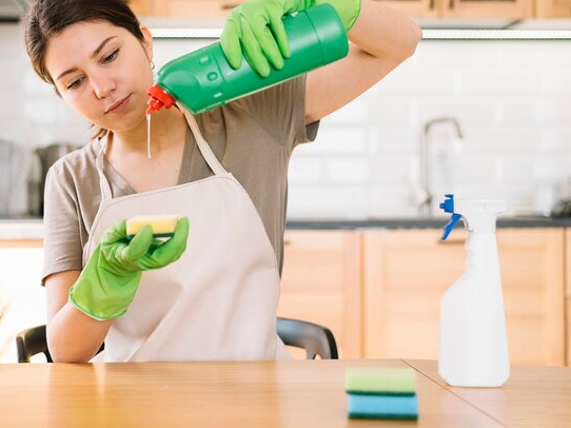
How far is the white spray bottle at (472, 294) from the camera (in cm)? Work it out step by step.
Edges: (474, 199), (473, 387)
Actual size ≈ 22.4 cm
Apparent size = sqrt((474 - 473)^2 + (387 - 199)^2) = 188 px
Focal length ≈ 700 px
Depth = focal length * actual size / apparent size = 700 * 22.4 / 188 = 83.4 cm
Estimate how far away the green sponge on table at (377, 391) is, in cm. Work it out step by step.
Edges: (346, 393), (417, 394)
Actual size ≈ 7.2 cm
Apparent size = sqrt((417 - 346)^2 + (394 - 393)^2) = 71 px
Depth = focal length * actual size / apparent size = 700 * 7.2 / 71 = 71.0 cm
